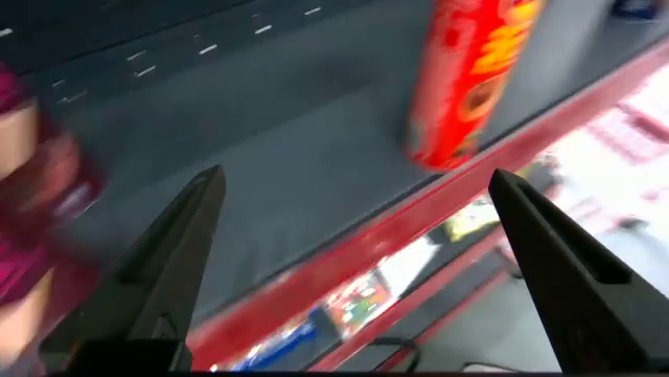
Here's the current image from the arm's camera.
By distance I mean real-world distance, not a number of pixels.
Q: If I drew a straight line from the spot at pixel (227, 348) to the spot at pixel (283, 22), how long would it be? Roughly is fine. Tell me briefly.
A: It comes to 0.39 m.
Q: Tell me if the spot at pixel (227, 348) is nearer to the camera than 0.2 m.
A: No.
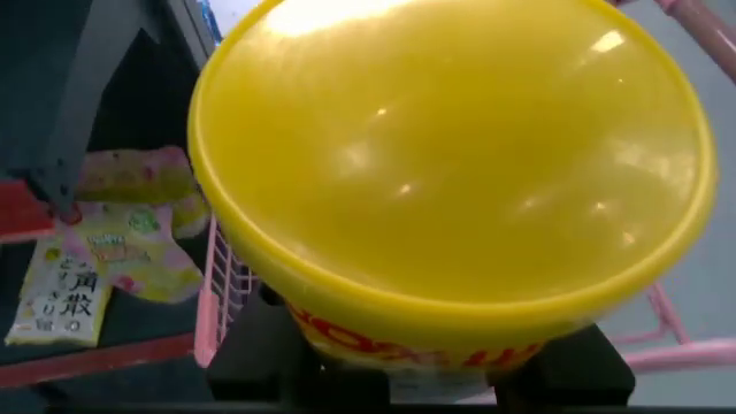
Q: If I drew a straight line from the spot at pixel (18, 209) to the spot at pixel (151, 301), how long would it be? Roughly is fine. Tell me briefly.
A: It comes to 0.41 m.
Q: Tell me if the spot at pixel (151, 301) is nearer to the camera than 1 m.
A: Yes.
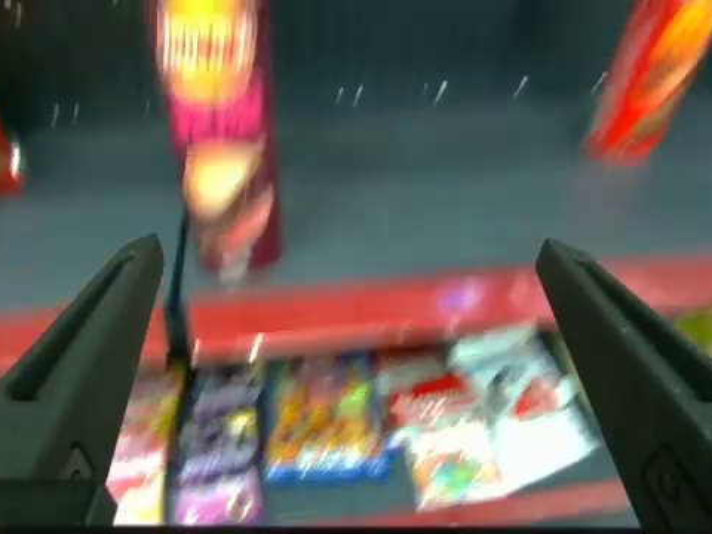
Q: If I drew a straight line from the spot at pixel (318, 175) to the spot at pixel (63, 422), how long would it be? Roughly is fine. Tell me briefly.
A: It comes to 0.40 m.
Q: Tell me if the spot at pixel (63, 422) is nearer to the camera than 0.039 m.
A: No.
